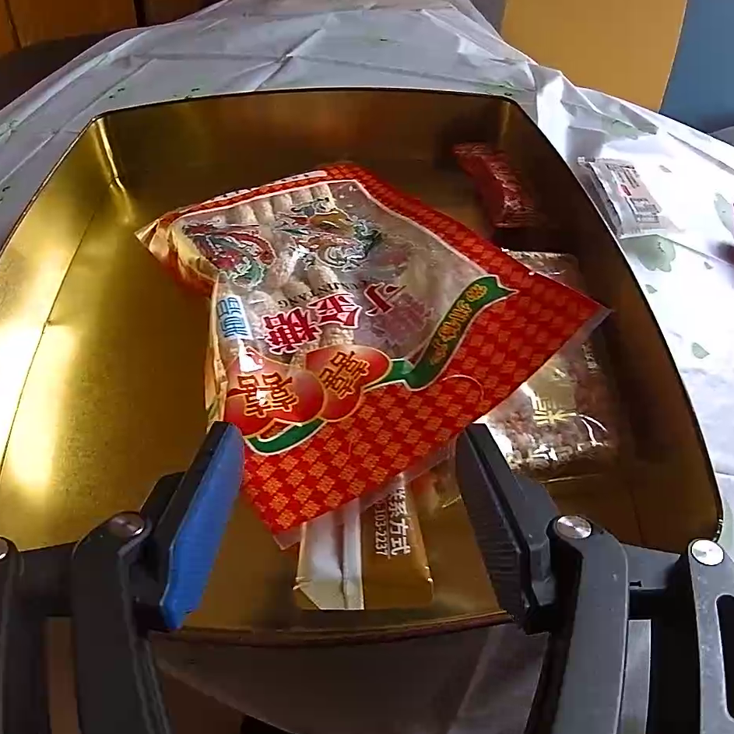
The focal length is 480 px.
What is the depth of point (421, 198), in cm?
27.8
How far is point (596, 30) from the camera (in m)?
0.749
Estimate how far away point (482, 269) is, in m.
0.189
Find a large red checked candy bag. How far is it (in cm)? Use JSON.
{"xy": [370, 325], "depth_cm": 19.2}
